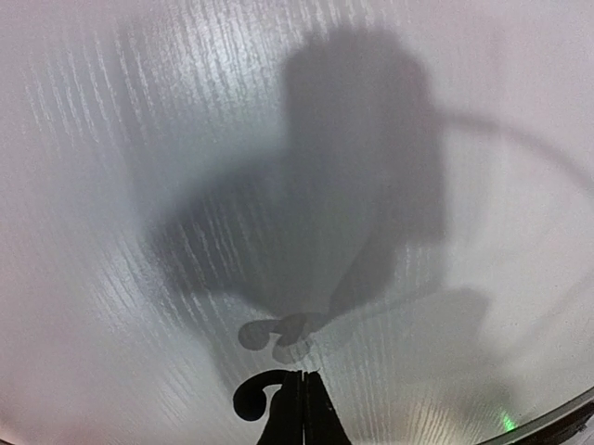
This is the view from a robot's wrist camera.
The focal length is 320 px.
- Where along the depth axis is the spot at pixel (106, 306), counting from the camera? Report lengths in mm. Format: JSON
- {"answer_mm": 101}
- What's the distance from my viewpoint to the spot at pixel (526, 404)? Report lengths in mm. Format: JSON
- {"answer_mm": 159}
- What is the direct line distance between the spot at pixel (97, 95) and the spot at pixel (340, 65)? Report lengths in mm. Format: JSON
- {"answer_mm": 66}
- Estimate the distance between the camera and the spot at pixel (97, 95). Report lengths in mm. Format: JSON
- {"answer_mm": 71}
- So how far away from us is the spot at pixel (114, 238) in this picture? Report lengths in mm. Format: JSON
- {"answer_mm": 89}
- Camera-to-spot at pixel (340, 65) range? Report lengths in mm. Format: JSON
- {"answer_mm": 72}
